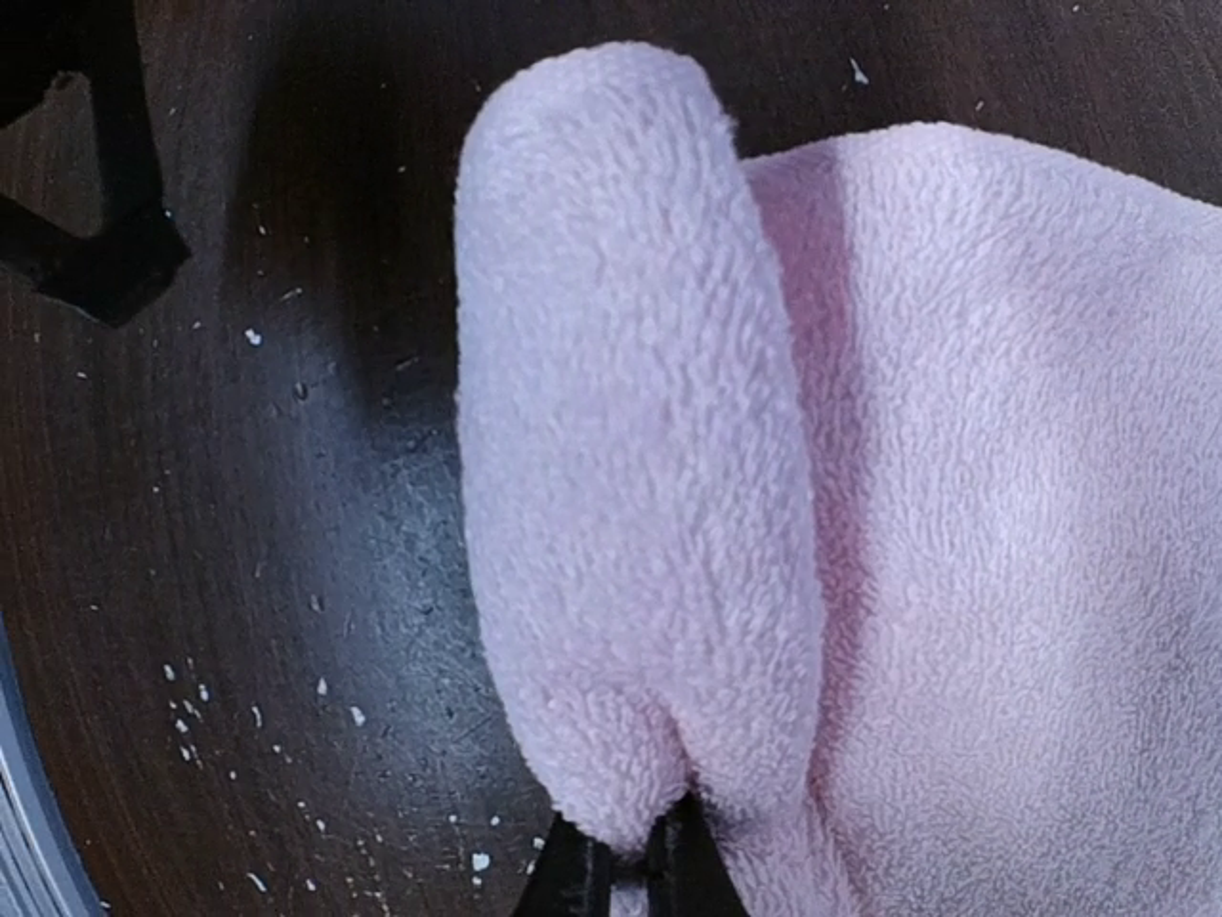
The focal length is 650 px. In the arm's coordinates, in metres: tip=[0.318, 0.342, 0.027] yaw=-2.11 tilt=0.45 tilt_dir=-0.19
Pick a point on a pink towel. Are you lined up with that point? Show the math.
Pink towel: at (842, 425)
Where the gripper would land: (630, 801)
Offset right in the picture ≈ 0.031 m
Offset up in the picture ≈ 0.058 m
Picture right, in the arm's axes = (cos(yaw), sin(yaw)) = (cos(-2.11), sin(-2.11)) = (-0.513, -0.858)
Picture up, in the arm's axes = (-sin(yaw), cos(yaw)) = (0.858, -0.513)
Move = offset right · picture right + offset up · picture up = 0.031 · (-0.513, -0.858) + 0.058 · (0.858, -0.513) = (0.034, -0.056) m
New position = tip + move = (0.318, 0.342) + (0.034, -0.056) = (0.352, 0.286) m
Distance to move = √(0.034² + (-0.056)²) = 0.066 m
Lined up (within 0.02 m)? 0.066 ≥ 0.02, so no
